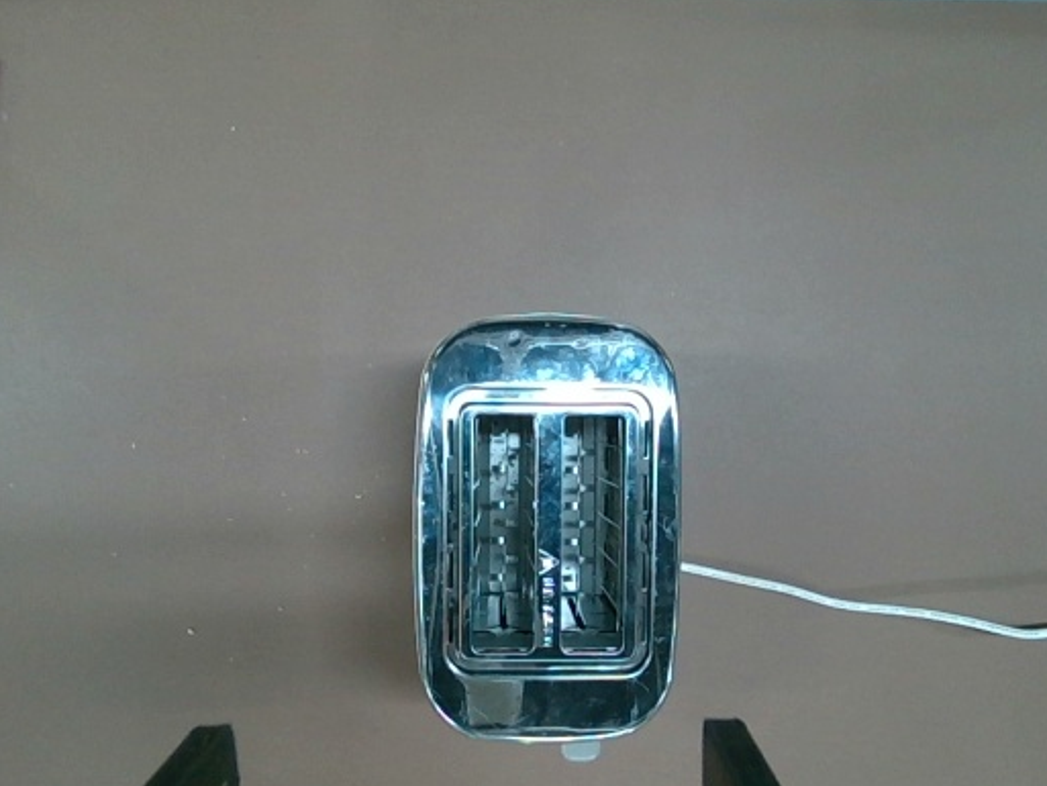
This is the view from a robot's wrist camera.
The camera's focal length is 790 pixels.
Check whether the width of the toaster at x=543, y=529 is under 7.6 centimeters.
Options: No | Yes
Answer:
No
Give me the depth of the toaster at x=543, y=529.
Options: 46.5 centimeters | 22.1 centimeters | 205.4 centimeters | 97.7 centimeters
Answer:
46.5 centimeters
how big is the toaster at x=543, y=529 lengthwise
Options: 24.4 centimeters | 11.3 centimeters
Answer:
24.4 centimeters
